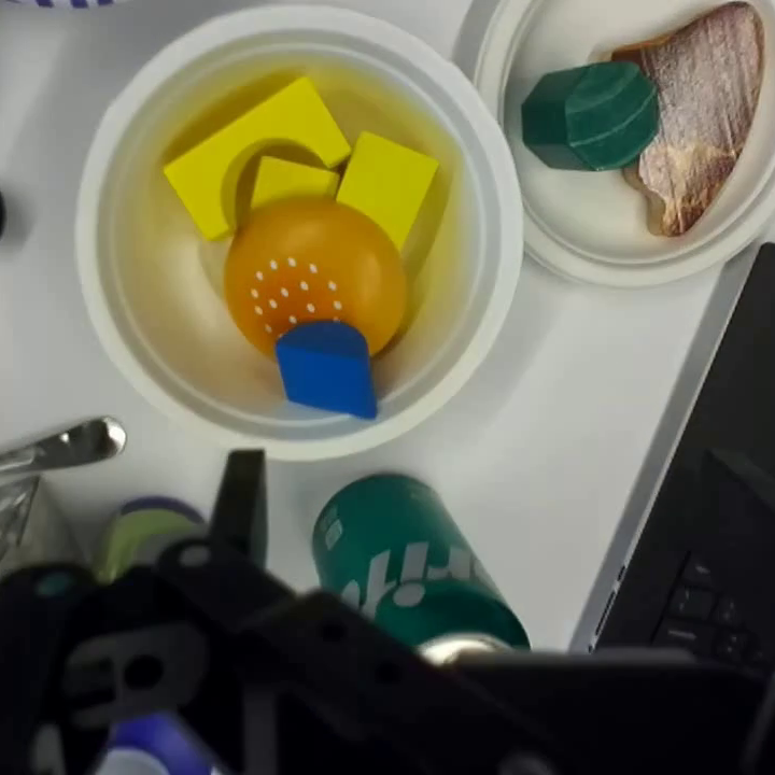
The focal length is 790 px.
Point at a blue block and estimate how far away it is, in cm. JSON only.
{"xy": [328, 370], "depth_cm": 28.2}
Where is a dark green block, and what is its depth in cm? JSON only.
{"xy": [589, 116], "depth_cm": 29.4}
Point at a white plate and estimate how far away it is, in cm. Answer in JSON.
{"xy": [549, 221], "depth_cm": 33.8}
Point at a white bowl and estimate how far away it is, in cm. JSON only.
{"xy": [134, 268], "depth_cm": 27.6}
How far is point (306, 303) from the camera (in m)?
0.29
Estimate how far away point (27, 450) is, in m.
0.34
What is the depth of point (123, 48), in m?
0.30
